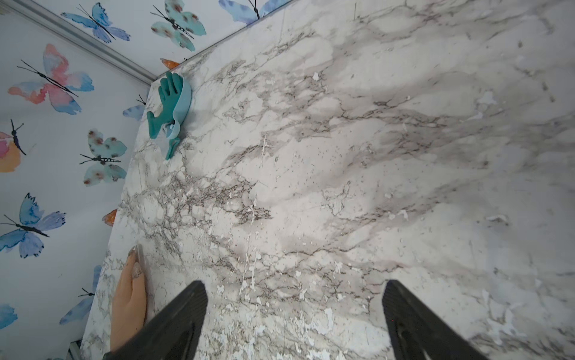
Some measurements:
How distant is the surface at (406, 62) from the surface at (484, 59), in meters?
Best guess: 0.062 meters.
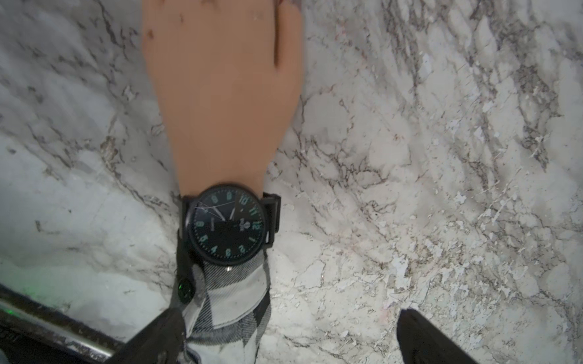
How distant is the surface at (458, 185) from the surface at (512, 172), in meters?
Best guess: 0.078 meters.
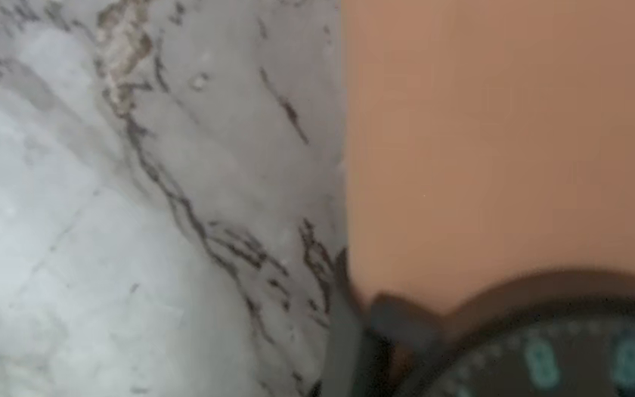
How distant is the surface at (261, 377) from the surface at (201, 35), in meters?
Best guess: 0.059 meters.
